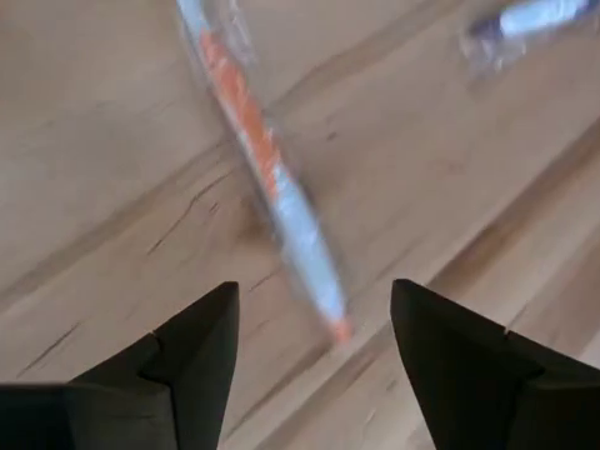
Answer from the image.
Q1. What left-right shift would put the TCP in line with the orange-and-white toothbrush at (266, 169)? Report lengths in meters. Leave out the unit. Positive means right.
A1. -0.017

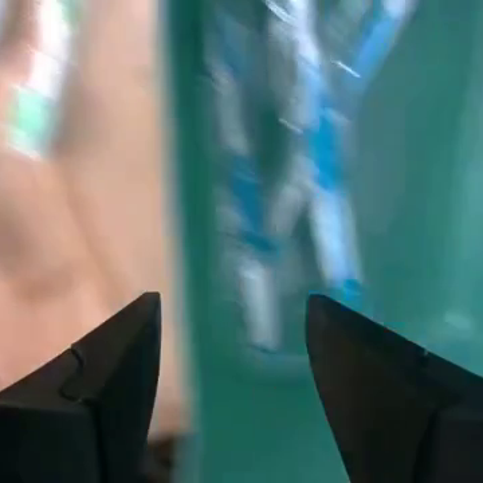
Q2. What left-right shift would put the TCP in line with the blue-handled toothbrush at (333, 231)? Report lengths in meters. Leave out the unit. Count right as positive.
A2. 0.068

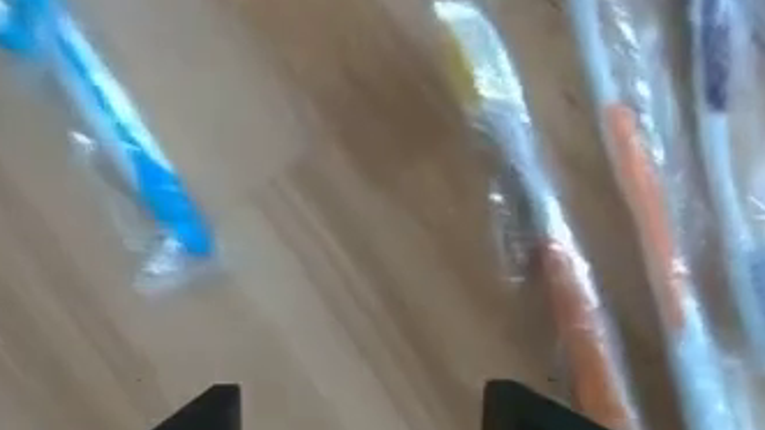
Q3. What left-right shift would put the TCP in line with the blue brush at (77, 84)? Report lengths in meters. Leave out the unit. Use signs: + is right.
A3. -0.076

